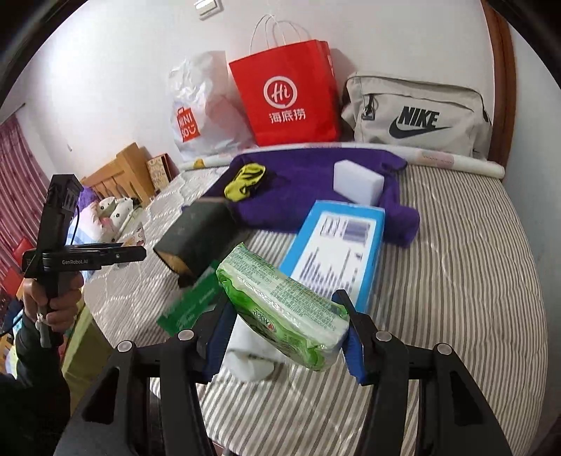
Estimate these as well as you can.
The camera sees the flat green packet at 191,303 at a depth of 242mm.
Looking through the camera, the beige Nike bag at 417,116 is about 329mm away.
The spot at 371,201 appears at a camera distance of 292mm.
Measured point to point, the blue tissue pack at 336,245 and the rolled sheet at 455,161 are 360mm apart.
Seen from the camera, the red paper bag at 288,98 lies at a depth of 435mm.
The depth of the spot at 168,162 is 877mm.
